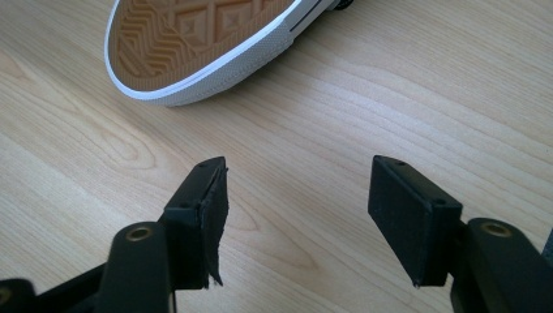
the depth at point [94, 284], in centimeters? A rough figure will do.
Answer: 6 cm
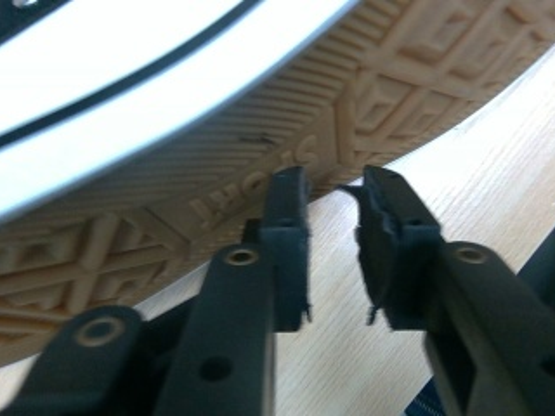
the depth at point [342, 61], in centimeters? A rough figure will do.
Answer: 8 cm
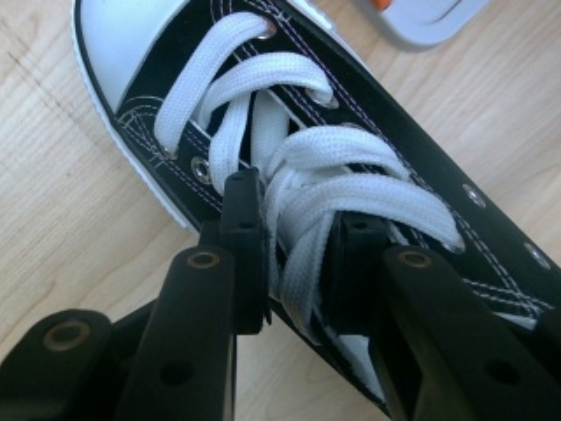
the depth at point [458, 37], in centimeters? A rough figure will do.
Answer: 19 cm
